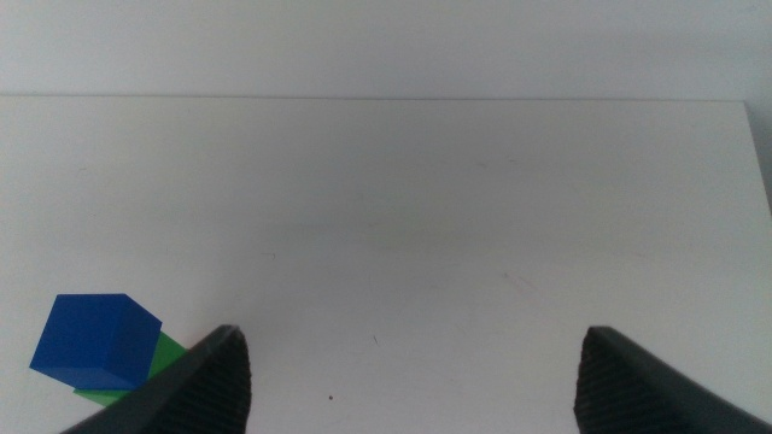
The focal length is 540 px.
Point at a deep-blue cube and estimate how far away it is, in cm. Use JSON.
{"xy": [94, 350], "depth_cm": 34.6}
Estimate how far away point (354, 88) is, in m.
0.630
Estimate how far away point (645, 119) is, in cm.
55.8
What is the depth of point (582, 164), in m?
0.541
